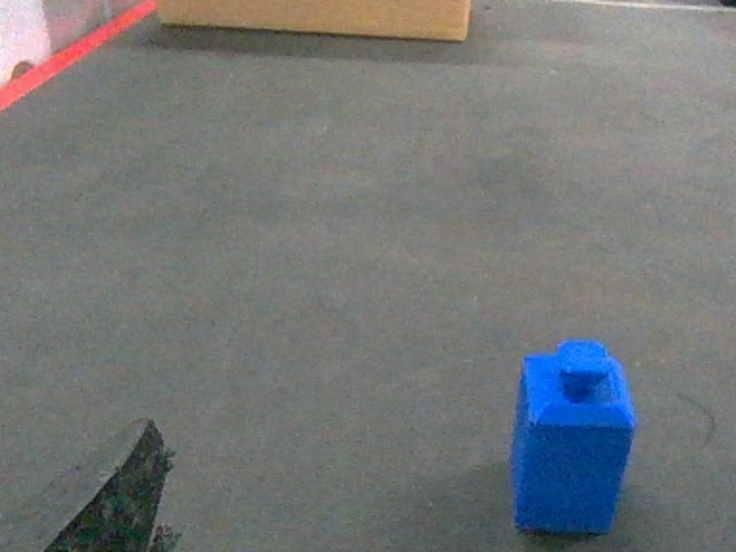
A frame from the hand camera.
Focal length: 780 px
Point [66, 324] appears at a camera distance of 52 cm.
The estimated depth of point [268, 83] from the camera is 97 cm.
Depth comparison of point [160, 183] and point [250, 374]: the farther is point [160, 183].
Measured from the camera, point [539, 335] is 50 cm away.
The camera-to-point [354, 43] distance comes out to 113 cm.
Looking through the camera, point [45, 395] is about 46 cm away.
